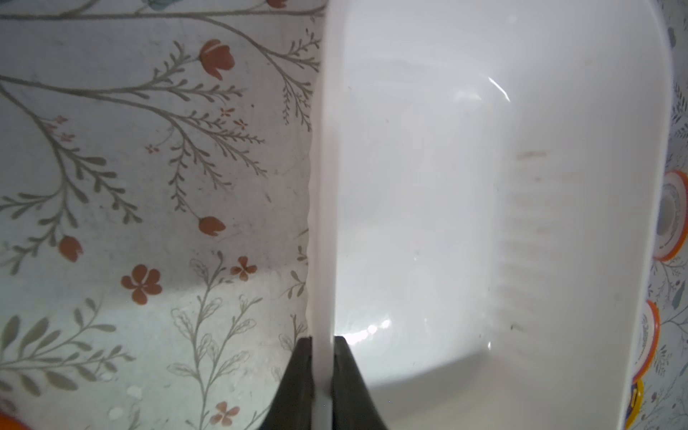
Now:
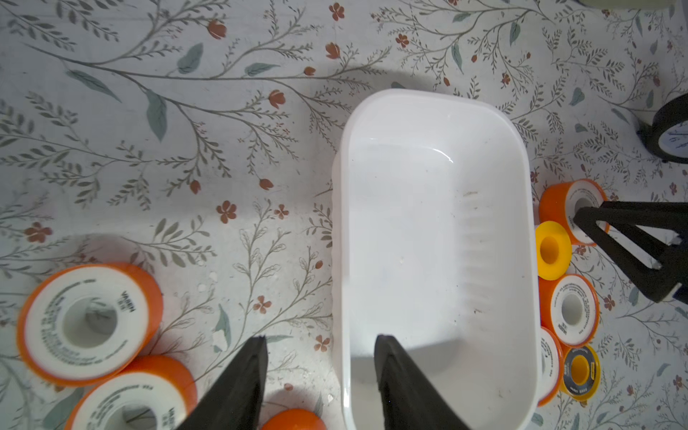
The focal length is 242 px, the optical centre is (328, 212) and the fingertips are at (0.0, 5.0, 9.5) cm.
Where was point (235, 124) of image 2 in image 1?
[137, 116]
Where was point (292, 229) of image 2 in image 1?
[263, 293]
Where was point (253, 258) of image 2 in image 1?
[202, 351]
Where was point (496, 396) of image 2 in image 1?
out of view
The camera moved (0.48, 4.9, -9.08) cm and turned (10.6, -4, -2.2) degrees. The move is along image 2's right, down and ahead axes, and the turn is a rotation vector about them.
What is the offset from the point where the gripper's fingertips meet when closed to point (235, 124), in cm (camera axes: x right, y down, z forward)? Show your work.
In image 1: (137, 116)
Lens distortion: small
Without the rotation = (137, 116) rotated by (-10.6, 4, 2.2) degrees = (175, 162)
Disparity in x = 175 - 235 = -60 px
Pixels from centre = 175 - 328 = -153 px
Depth = (focal length * move right - pixels from centre * move ahead) / disparity = (242 * 0.48 - (-153) * (-9.08)) / (-60) = (116.16 - 1389.24) / (-60) = -1273.08 / (-60) = 21.2 cm
Right of the camera: about -8.1 cm
Down from the camera: about -7.3 cm
Offset = (right, down, depth) - fingertips = (-8.1, -7.3, 21.2) - (0.0, 5.0, 9.5) = (-8.1, -12.3, 11.7) cm
Between the fingers? no
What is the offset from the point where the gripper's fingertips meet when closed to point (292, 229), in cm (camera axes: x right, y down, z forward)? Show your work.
In image 1: (263, 293)
Lens distortion: small
Without the rotation = (263, 293) rotated by (-10.6, 4, 2.2) degrees = (272, 342)
Disparity in y = 342 - 229 = 113 px
Pixels from centre = 342 - 212 = 130 px
Depth = (focal length * move down - pixels from centre * move ahead) / disparity = (242 * 4.9 - 130 * (-9.08)) / 113 = (1185.8 - (-1180.4)) / 113 = 2366.2 / 113 = 20.9 cm
Right of the camera: about -3.1 cm
Down from the camera: about 1.3 cm
Offset = (right, down, depth) - fingertips = (-3.1, 1.3, 20.9) - (0.0, 5.0, 9.5) = (-3.1, -3.7, 11.4) cm
Between the fingers? no
